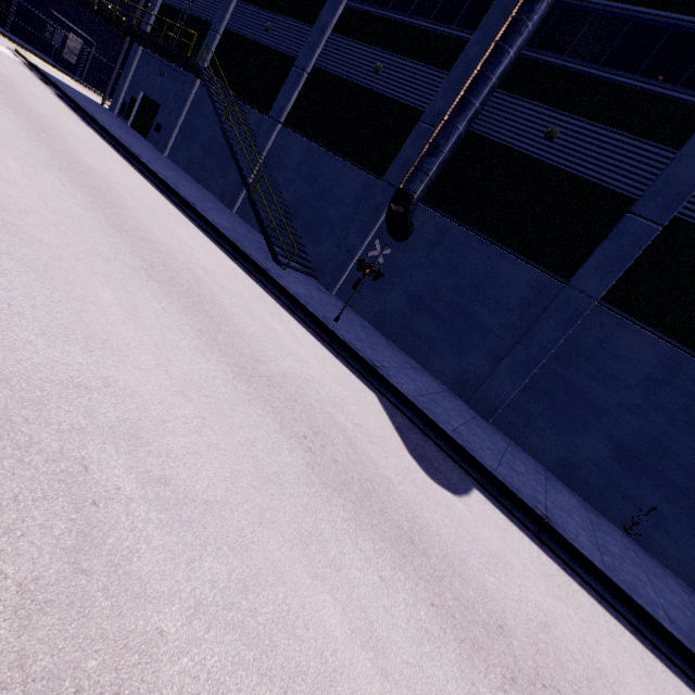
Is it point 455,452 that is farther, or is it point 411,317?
point 411,317

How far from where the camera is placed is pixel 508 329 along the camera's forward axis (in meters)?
11.7

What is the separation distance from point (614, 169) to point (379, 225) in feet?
25.4

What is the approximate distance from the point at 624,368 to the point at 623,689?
817 cm

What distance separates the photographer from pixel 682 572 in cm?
923

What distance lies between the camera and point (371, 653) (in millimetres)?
2875

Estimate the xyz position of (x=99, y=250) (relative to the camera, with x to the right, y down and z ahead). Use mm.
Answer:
(-4385, -1717, 6141)

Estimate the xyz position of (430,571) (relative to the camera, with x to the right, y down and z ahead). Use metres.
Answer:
(0.99, 2.67, 4.14)

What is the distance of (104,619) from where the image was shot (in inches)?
82.0

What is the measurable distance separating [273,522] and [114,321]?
11.1ft

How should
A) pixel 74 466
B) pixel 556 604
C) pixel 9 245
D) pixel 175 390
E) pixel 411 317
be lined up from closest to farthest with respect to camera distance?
pixel 74 466, pixel 175 390, pixel 9 245, pixel 556 604, pixel 411 317

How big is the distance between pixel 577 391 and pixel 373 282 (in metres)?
8.05

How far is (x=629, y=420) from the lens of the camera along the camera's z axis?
9.97 m

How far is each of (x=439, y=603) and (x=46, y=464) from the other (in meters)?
3.97

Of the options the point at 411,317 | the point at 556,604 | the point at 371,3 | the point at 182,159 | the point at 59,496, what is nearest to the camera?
the point at 59,496

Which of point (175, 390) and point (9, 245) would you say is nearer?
point (175, 390)

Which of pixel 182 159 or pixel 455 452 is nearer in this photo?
pixel 455 452

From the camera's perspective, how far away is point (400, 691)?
108 inches

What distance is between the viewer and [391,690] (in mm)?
2717

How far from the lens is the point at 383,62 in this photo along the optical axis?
48.0 feet

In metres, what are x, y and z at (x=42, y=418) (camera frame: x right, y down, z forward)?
(-2.55, 0.60, 2.91)

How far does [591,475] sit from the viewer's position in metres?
10.3

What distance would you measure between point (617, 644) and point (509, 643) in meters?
2.82
